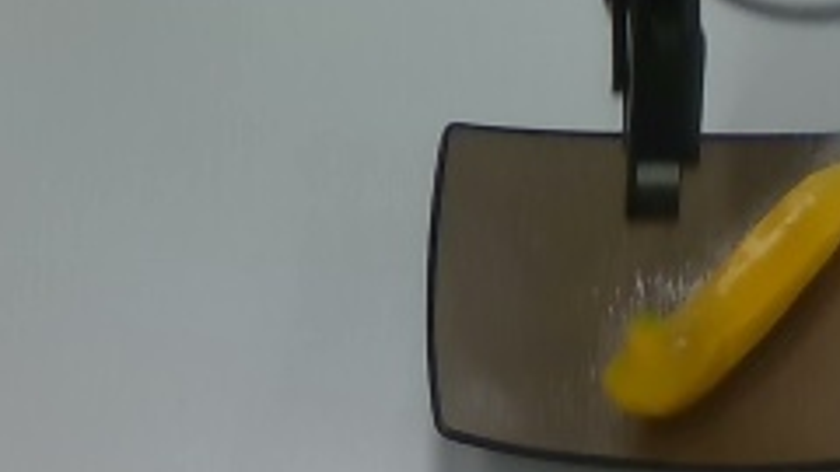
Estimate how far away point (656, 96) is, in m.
0.82
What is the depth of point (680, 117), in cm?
81.9
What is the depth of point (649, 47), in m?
0.81
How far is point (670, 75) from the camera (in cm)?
81.2
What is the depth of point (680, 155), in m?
0.83
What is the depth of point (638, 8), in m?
0.83
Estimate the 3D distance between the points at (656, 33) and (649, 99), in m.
0.03
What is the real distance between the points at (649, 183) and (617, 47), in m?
0.06
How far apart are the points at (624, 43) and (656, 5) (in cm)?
2.6
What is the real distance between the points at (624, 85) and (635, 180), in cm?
4.2
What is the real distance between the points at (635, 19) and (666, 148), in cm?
5.2
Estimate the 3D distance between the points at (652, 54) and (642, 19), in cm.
2.7
